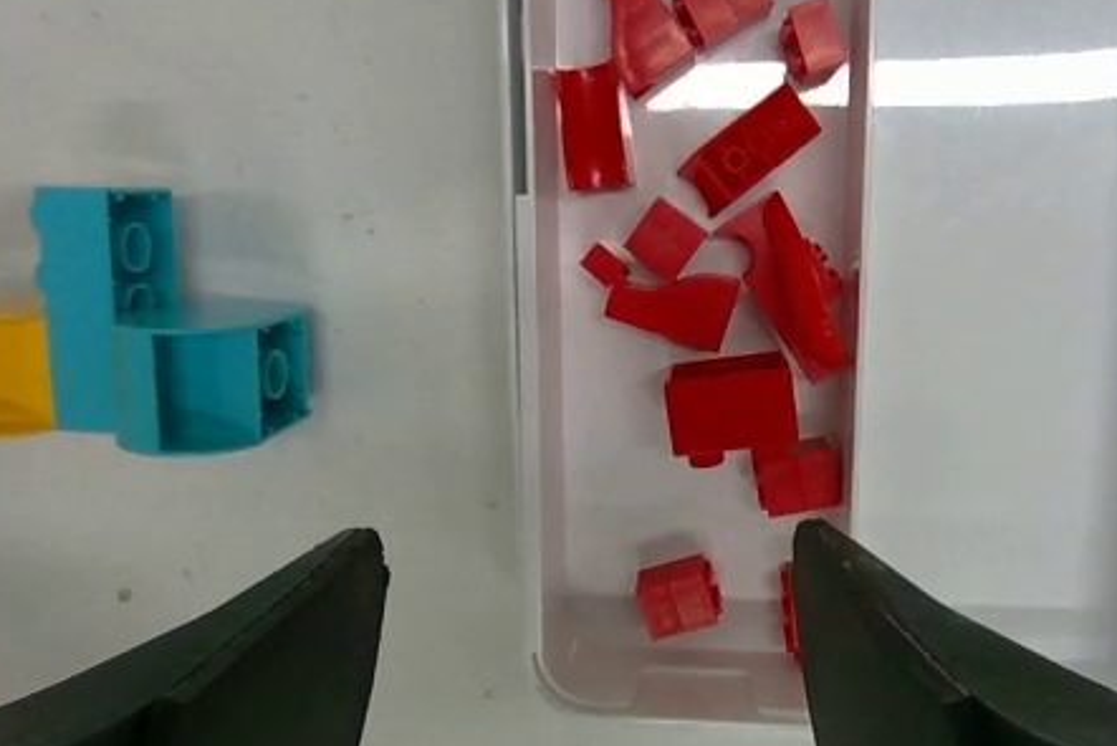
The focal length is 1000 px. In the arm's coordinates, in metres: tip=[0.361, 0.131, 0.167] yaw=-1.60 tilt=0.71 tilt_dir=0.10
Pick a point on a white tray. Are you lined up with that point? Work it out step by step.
White tray: pixel (1057, 195)
Where the gripper would land if lowered straight down: (659, 406)
Gap right in the image ≈ 0.105 m
Gap up in the image ≈ 0.055 m
Image right, in the arm's axes = (cos(yaw), sin(yaw)) = (cos(-1.60), sin(-1.60)) = (-0.029, -1.000)
Image up, in the arm's axes = (-sin(yaw), cos(yaw)) = (1.000, -0.029)
Move = gap right * image right + gap up * image up = 0.105 * (-0.029, -1.000) + 0.055 * (1.000, -0.029) = (0.052, -0.107) m
Goal = tip + move = (0.361, 0.131) + (0.052, -0.107) = (0.413, 0.024) m
Distance to move = sqrt(0.052^2 + (-0.107)^2) = 0.119 m
Lined up (within 0.02 m)? 0.119 >= 0.02, so no
